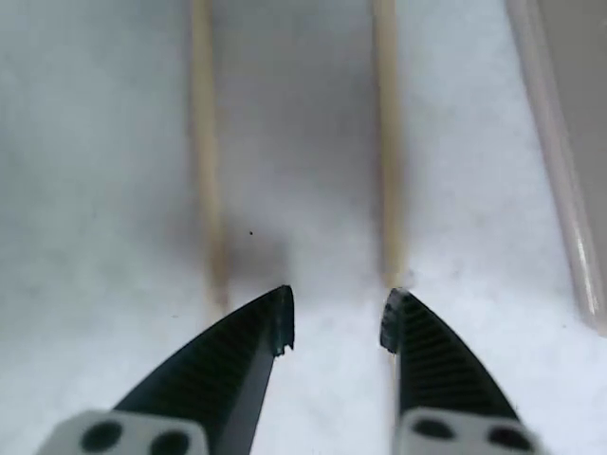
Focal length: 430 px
the bench @ (105, 190) range from camera ... 14 centimetres
camera-to-basket @ (560, 161) distance ... 15 centimetres
camera-to-point (316, 20) distance ... 13 centimetres
point-to-point distance the basket @ (560, 161)–the bench @ (105, 190) ... 15 centimetres
3D dist point (269, 272) to point (274, 180) ... 3 centimetres
